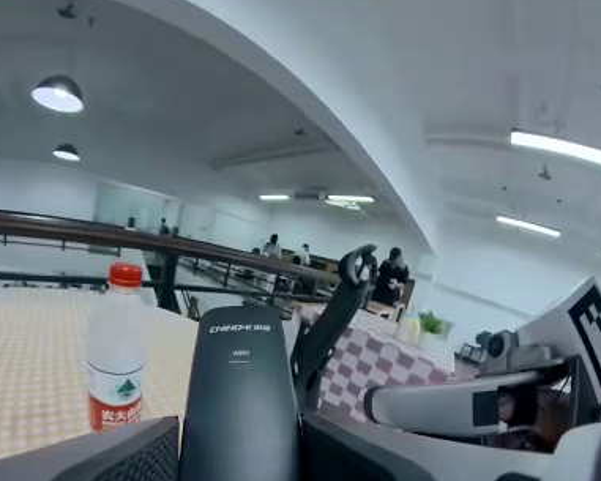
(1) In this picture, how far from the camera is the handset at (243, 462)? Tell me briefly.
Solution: 5.9 centimeters.
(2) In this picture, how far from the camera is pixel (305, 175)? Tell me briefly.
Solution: 594.7 centimeters.
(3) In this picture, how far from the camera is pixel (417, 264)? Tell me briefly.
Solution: 568.8 centimeters.
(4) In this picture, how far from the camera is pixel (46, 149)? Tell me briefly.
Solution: 324.2 centimeters.
